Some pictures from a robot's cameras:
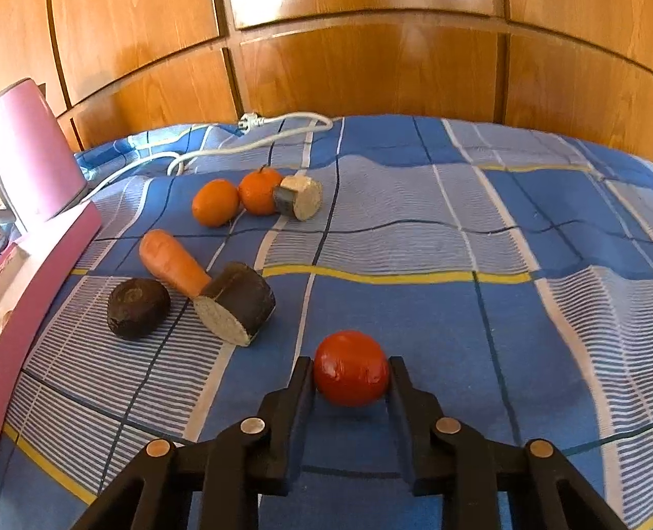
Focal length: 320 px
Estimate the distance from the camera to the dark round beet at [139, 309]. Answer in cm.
Roughly 15.3 cm from the viewpoint.

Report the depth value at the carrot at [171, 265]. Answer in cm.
It's 17.5 cm away.

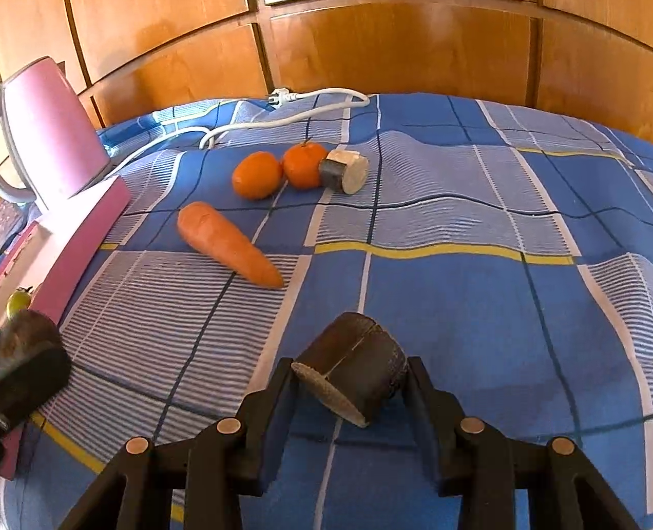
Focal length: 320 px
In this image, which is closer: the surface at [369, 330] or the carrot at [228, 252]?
The surface at [369, 330].

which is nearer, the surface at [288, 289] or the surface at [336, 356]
The surface at [336, 356] is nearer the lens.

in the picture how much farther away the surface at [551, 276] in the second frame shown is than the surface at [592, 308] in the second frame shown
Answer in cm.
Depth difference is 2.2 cm.

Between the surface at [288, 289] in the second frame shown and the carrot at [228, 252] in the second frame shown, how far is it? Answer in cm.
Somewhere around 4.0 cm.

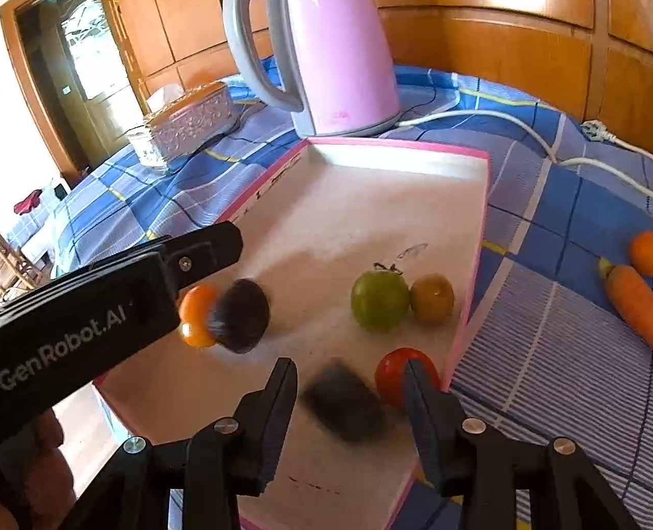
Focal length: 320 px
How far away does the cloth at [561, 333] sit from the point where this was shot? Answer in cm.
It's 14.7 cm away.

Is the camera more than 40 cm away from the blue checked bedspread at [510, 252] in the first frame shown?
Nope

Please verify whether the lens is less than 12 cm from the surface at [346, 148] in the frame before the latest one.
Nope

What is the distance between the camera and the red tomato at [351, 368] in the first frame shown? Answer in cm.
Estimated at 10.2 cm.

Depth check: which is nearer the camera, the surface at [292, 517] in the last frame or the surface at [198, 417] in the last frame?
The surface at [292, 517] in the last frame is in front.

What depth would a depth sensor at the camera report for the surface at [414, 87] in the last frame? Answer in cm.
I'd say 43.0 cm.

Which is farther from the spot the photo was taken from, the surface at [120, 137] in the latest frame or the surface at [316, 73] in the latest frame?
The surface at [120, 137] in the latest frame is further.

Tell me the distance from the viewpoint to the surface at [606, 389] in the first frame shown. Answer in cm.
The depth is 8.7 cm.

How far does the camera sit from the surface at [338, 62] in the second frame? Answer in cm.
37.5 cm or so.

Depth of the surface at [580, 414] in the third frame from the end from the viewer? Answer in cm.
I'd estimate 8.4 cm.

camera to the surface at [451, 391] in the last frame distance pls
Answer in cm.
It's about 14.0 cm away.

